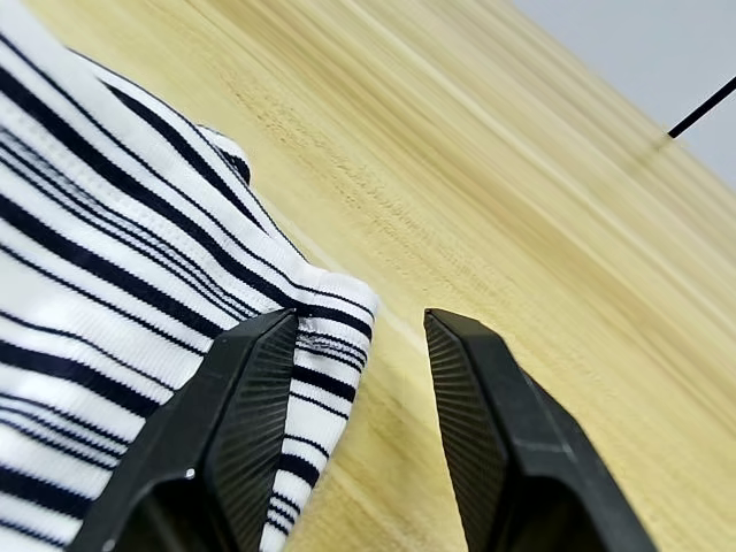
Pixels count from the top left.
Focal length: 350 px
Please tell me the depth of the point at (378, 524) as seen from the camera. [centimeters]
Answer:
Approximately 8.4 centimeters.
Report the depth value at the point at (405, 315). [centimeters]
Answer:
11.9 centimeters or so.
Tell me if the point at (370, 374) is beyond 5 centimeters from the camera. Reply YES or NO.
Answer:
YES
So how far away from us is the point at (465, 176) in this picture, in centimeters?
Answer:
18.8 centimeters.
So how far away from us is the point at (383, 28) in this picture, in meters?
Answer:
The camera is 0.254 meters from the point at (383, 28).
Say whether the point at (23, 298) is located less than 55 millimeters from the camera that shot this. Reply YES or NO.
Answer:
NO
